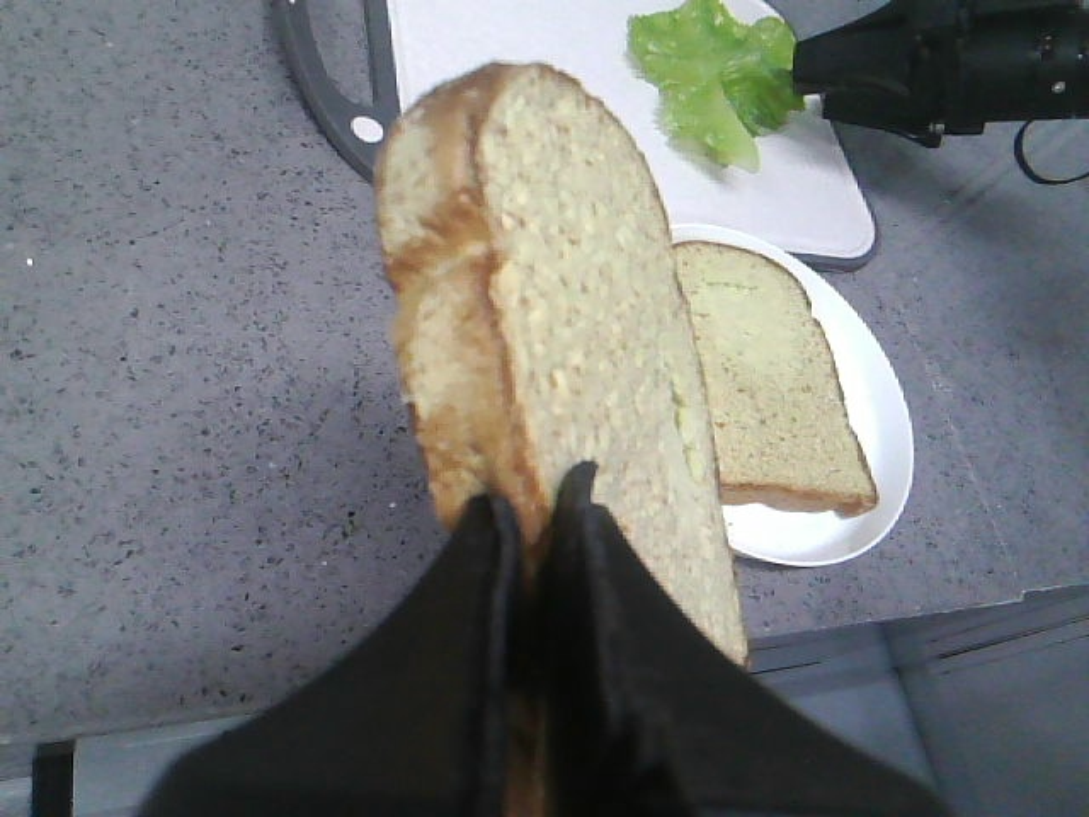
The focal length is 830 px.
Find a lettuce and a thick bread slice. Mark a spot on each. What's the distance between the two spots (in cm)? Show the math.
Lettuce: pixel (720, 68), depth ≈ 51.5 cm
Thick bread slice: pixel (788, 446), depth ≈ 38.3 cm
Offset in the image plane ≈ 22.0 cm
Depth offset = 51.5 - 38.3 = 13.2 cm
Total distance = sqrt(offset in the image plane^2 + depth offset^2) = sqrt(22.0^2 + 13.2^2) = 25.7 cm
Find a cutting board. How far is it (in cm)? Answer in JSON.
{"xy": [803, 203], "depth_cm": 51.4}
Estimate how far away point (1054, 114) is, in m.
0.45
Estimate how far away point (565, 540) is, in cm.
10.9
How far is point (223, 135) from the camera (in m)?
0.38
